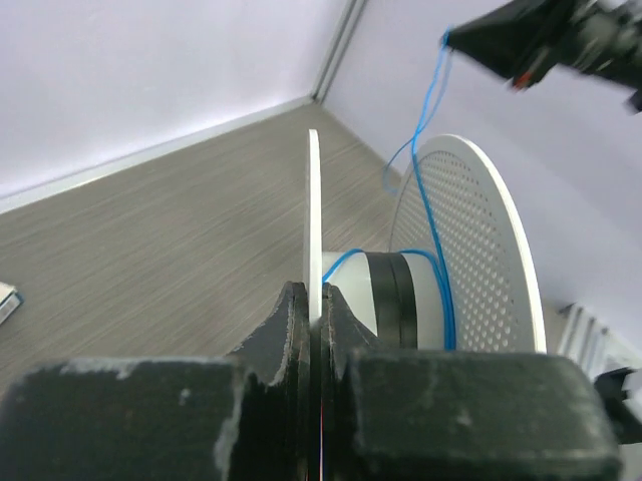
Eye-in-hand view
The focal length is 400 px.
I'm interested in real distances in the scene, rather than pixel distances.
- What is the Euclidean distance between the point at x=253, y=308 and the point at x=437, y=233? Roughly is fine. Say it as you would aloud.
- thirty-nine centimetres
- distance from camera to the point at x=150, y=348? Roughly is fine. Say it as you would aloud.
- forty-six centimetres
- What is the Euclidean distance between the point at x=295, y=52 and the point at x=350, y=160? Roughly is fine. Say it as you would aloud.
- twenty-four centimetres
